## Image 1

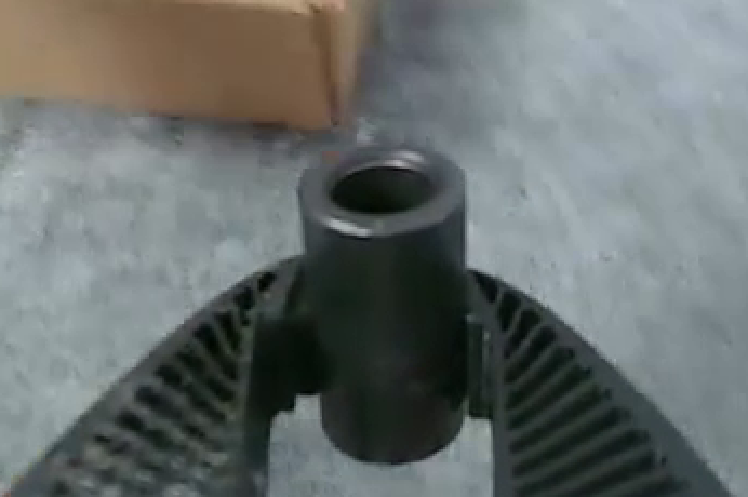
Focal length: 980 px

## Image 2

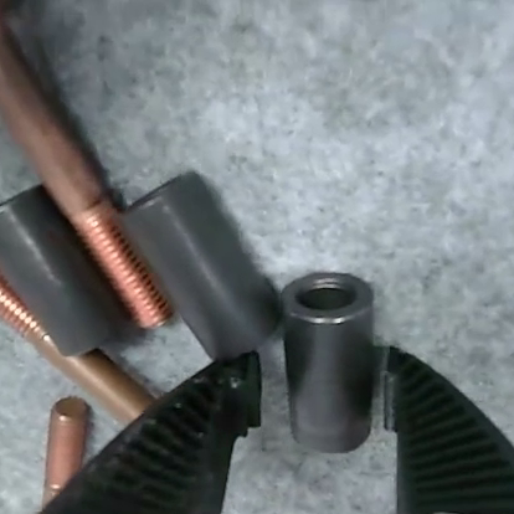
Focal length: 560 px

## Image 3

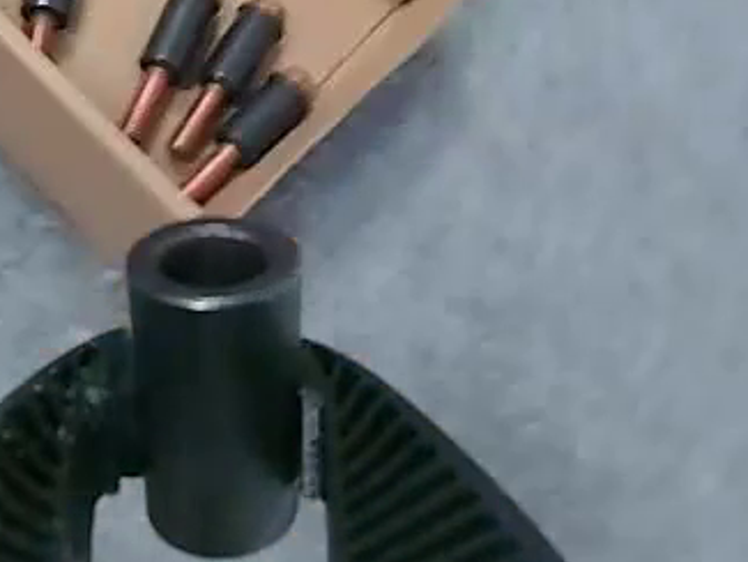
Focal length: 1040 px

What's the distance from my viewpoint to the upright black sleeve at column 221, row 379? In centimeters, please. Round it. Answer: 12 centimeters.
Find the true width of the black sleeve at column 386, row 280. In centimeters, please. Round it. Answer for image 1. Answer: 2 centimeters.
